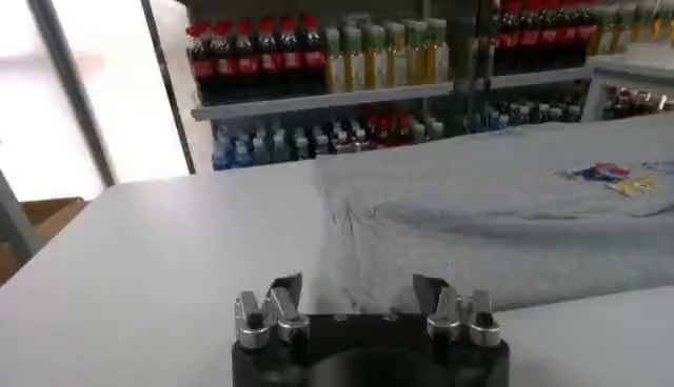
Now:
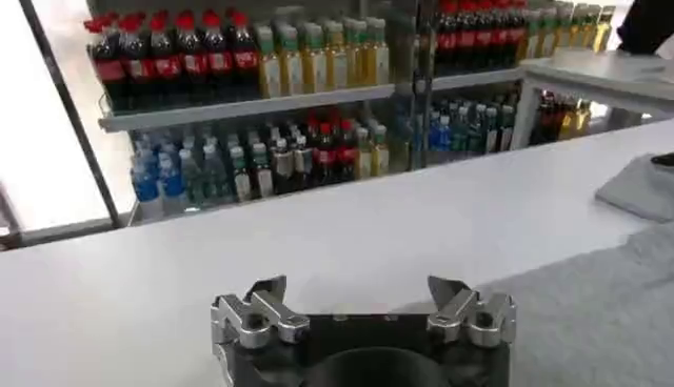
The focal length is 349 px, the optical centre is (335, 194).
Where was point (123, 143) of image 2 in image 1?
[208, 132]
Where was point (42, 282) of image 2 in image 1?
[169, 198]
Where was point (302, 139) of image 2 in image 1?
[362, 132]
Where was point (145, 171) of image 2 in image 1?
[224, 156]
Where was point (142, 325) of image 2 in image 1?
[237, 223]
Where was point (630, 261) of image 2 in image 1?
[636, 206]
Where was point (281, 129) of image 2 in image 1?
[343, 123]
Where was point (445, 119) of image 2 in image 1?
[505, 118]
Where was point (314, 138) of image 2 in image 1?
[373, 132]
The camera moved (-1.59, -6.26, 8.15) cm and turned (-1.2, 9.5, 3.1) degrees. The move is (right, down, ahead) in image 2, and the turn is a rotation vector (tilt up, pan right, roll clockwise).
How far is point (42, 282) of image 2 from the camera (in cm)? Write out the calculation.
In image 1: (169, 198)
Lens distortion: small
Without the rotation = (169, 198) rotated by (1.2, -9.5, -3.1) degrees = (92, 202)
Disparity in y = 202 - 282 = -80 px
Pixels from centre = 202 - 194 = 8 px
Depth = (focal length * move down - pixels from centre * move ahead) / disparity = (349 * (-6.26) - 8 * 8.15) / (-80) = (-2184.74 - 65.2) / (-80) = -2249.94 / (-80) = 28.1 cm
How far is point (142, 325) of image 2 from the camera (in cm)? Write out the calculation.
In image 1: (237, 223)
Lens distortion: small
Without the rotation = (237, 223) rotated by (1.2, -9.5, -3.1) degrees = (173, 224)
Disparity in y = 224 - 325 = -101 px
Pixels from centre = 224 - 194 = 30 px
Depth = (focal length * move down - pixels from centre * move ahead) / disparity = (349 * (-6.26) - 30 * 8.15) / (-101) = (-2184.74 - 244.5) / (-101) = -2429.24 / (-101) = 24.1 cm
